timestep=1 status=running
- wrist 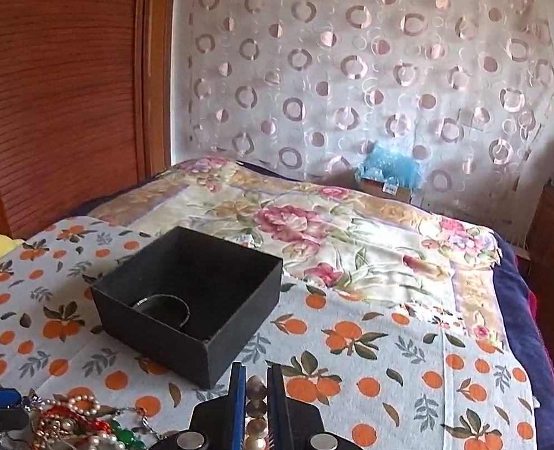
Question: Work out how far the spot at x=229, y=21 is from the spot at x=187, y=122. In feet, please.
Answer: 2.6 feet

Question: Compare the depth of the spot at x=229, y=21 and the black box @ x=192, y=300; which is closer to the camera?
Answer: the black box @ x=192, y=300

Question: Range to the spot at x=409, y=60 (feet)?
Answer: 5.5 feet

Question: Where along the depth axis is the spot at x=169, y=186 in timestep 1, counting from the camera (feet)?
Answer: 4.1 feet

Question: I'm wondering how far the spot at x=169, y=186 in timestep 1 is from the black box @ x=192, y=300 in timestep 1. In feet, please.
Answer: 3.3 feet

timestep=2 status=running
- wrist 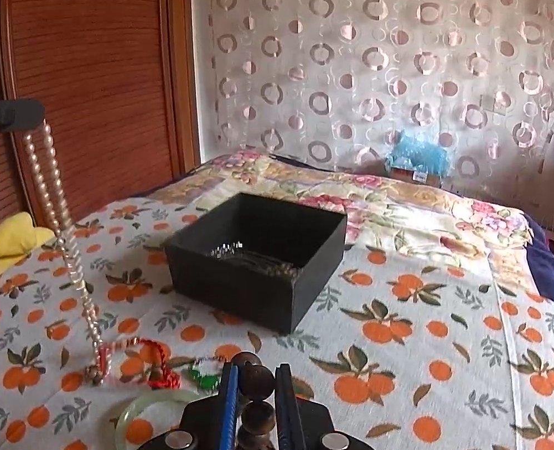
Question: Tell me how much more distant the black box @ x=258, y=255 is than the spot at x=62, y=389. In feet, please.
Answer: 0.6 feet

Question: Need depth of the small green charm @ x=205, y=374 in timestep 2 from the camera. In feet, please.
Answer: 0.7 feet

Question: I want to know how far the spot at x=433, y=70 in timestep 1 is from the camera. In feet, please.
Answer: 5.4 feet

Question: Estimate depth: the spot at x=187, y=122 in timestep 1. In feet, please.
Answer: 7.5 feet

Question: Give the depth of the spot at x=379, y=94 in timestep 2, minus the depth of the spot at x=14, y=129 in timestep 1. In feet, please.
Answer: 3.7 feet

